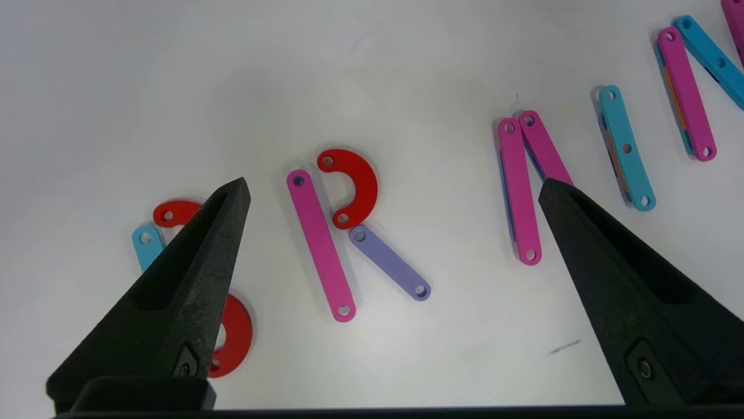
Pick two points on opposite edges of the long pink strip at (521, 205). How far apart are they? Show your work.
Real span ≈ 13.1 cm
Opposite edges: (505, 119), (533, 265)
Span in pixels = sqrt((533 - 505)^2 + (265 - 119)^2) = 149 px
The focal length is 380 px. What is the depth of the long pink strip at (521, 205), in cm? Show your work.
Depth = focal length * real span / span in pixels = 380 * 13.1 / 149 = 33.4 cm
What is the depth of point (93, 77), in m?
0.31
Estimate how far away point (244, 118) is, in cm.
31.8
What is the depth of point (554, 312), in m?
0.34
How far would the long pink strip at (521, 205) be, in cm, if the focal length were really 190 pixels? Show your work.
Depth = focal length * real span / span in pixels = 190 * 13.1 / 149 = 16.7 cm
